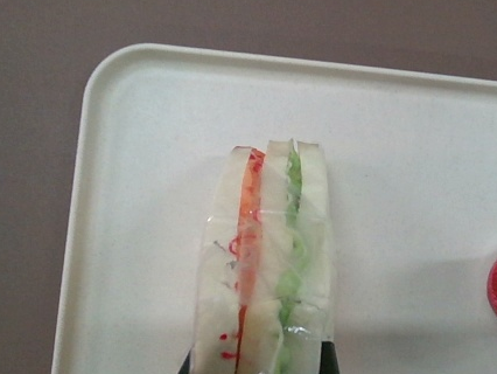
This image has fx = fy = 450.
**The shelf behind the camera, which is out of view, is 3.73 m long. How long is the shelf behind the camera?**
3.73 m

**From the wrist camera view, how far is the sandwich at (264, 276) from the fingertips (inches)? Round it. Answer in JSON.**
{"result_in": 2}

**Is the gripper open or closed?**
It looks partly open, with its dark fingers on either side of the item between them.

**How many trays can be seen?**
Just one

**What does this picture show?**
A wrapped sandwich with red and green fillings is at the gripper over a white tray on a brownish surface.

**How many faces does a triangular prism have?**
A triangular prism has five faces.

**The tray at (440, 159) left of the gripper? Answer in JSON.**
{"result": false}

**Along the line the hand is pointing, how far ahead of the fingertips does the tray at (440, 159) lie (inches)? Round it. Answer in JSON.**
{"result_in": 4}

